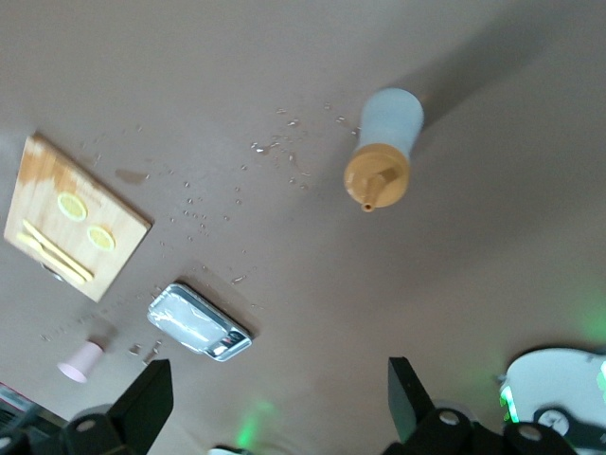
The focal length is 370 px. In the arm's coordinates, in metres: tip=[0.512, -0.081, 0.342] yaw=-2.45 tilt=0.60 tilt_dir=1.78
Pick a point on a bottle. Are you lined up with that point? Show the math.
Bottle: pixel (377, 172)
Going straight down, the gripper lands at: (357, 171)
Offset right in the image ≈ 0.016 m
Offset up in the image ≈ 0.002 m
Image right, in the arm's axes = (cos(yaw), sin(yaw)) = (cos(-2.45), sin(-2.45)) = (-0.770, -0.638)
Image up, in the arm's axes = (-sin(yaw), cos(yaw)) = (0.638, -0.770)
Move = offset right * image right + offset up * image up = 0.016 * (-0.770, -0.638) + 0.002 * (0.638, -0.770) = (-0.011, -0.012) m
New position = tip + move = (0.512, -0.081) + (-0.011, -0.012) = (0.501, -0.093) m
Length of the move = sqrt((-0.011)^2 + (-0.012)^2) = 0.016 m
Lined up (within 0.02 m)? 0.016 < 0.02, so yes
